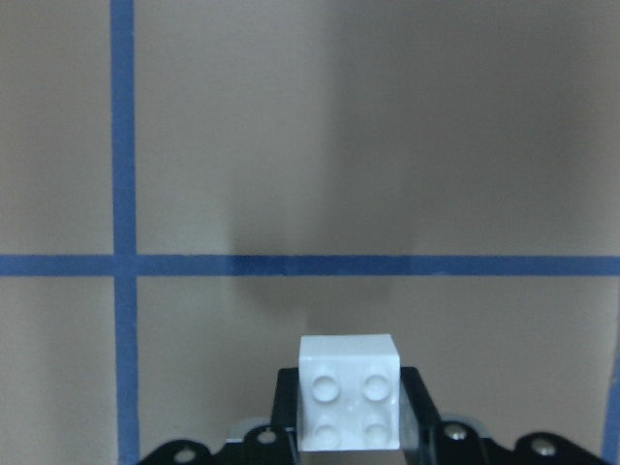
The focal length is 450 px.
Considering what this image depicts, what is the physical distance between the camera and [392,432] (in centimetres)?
14.4

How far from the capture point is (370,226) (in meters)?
0.211

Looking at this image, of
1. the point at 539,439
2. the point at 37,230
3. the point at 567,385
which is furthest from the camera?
the point at 567,385

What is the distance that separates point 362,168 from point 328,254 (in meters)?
0.043

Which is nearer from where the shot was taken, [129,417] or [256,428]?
[256,428]

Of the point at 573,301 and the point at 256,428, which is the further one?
the point at 573,301

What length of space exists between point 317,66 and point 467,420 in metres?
0.157

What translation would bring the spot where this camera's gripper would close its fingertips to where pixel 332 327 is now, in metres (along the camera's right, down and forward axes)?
(-0.003, -0.013, 0.055)

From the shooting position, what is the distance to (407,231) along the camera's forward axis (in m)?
0.212

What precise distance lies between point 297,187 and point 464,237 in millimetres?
83

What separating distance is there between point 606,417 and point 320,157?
0.198m

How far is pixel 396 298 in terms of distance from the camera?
0.215 metres

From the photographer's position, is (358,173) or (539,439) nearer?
(539,439)

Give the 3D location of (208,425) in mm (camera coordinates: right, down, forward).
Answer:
(-51, 94, 220)

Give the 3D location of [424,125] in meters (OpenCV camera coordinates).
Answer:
(0.053, -0.051, 0.212)

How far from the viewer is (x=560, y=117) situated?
215 millimetres

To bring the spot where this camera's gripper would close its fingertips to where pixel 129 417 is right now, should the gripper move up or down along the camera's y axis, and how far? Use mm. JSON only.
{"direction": "down", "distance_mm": 31}

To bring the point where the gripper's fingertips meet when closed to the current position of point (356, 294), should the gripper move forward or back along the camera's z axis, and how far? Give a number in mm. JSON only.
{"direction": "forward", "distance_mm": 54}

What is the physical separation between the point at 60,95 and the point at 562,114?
23.3 cm

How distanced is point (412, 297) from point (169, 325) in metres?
0.116

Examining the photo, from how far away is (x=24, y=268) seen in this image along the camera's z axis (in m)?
0.205

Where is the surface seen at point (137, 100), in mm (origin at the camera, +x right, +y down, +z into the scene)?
(-79, -60, 202)

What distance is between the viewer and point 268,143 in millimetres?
208

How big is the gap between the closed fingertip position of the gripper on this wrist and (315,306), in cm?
5.9

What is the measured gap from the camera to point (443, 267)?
0.215 m

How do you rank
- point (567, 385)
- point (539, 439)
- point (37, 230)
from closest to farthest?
point (539, 439)
point (37, 230)
point (567, 385)

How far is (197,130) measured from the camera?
20.6cm
